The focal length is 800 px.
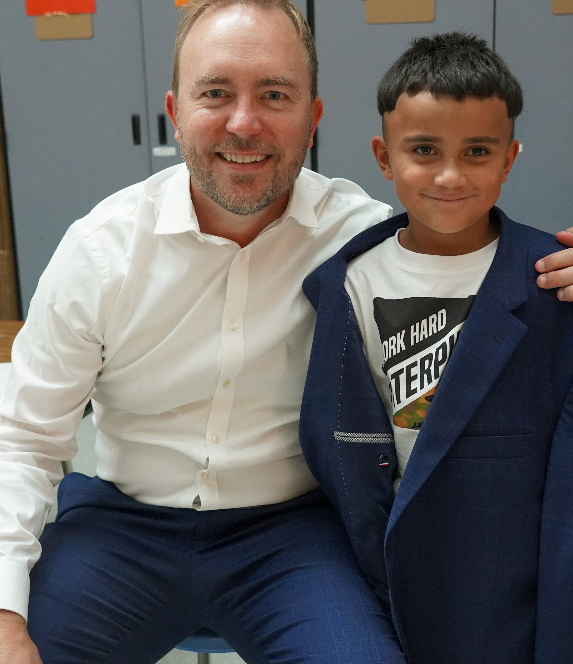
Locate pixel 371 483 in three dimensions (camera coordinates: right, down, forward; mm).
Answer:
(117, 207, 1111)

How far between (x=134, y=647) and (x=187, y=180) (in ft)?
2.33

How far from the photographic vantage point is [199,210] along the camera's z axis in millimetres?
1309

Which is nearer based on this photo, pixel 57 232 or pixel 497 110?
pixel 497 110

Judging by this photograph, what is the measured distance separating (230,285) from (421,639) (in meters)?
0.57

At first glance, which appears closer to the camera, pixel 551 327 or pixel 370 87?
pixel 551 327

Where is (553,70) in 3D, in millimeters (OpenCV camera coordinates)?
(866, -848, 2577)

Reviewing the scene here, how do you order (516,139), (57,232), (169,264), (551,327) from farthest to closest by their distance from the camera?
(57,232) > (516,139) > (169,264) > (551,327)

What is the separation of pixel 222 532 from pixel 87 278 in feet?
1.44

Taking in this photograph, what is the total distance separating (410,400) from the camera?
1109 millimetres

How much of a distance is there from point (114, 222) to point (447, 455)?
0.62 meters

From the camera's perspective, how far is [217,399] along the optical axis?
1.25 m

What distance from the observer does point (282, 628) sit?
1.12 metres

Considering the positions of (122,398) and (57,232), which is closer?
(122,398)

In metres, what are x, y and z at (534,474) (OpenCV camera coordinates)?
(0.32, 0.18, 1.04)

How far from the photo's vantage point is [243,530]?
1251 mm

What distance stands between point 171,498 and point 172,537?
0.20ft

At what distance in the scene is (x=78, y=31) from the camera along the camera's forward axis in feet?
9.75

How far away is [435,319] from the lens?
109 centimetres

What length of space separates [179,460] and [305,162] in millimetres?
1865

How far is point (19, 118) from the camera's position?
3.13 meters

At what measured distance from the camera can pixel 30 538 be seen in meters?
1.13

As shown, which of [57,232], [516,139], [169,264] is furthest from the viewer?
[57,232]
